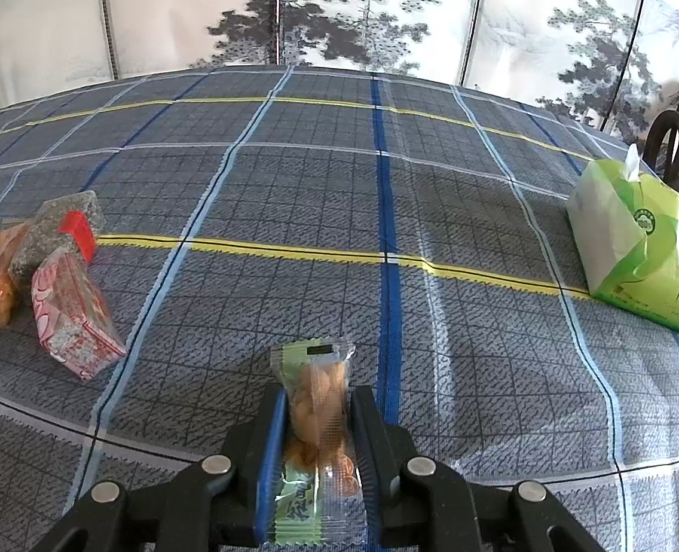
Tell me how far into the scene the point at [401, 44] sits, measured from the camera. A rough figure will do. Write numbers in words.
Seventy-nine centimetres
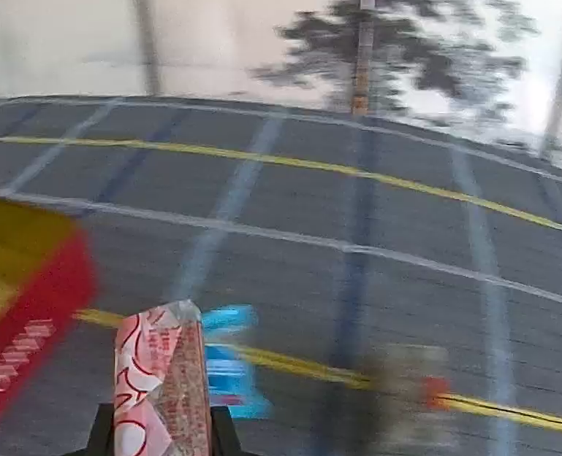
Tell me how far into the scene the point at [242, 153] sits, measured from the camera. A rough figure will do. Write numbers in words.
Forty-two centimetres
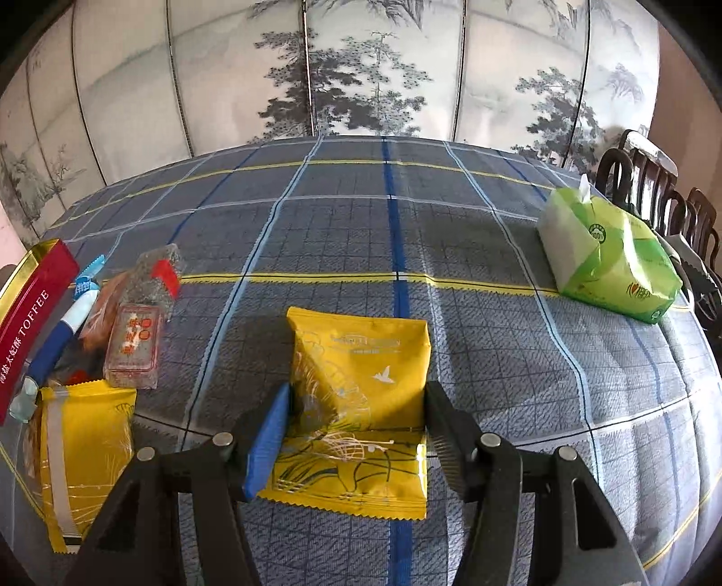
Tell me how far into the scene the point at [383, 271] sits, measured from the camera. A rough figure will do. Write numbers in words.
Eighteen centimetres
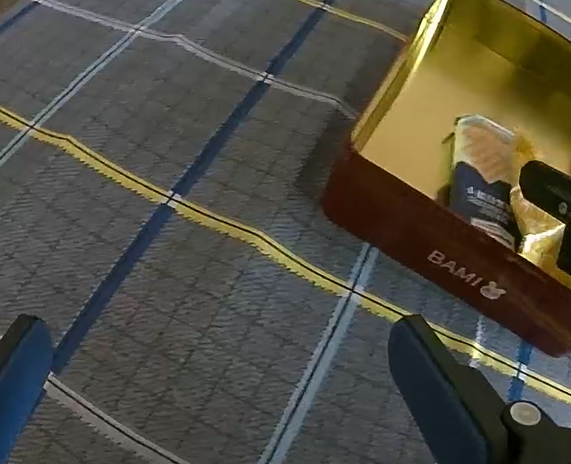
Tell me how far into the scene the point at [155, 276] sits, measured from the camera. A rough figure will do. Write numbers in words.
Twenty-one centimetres
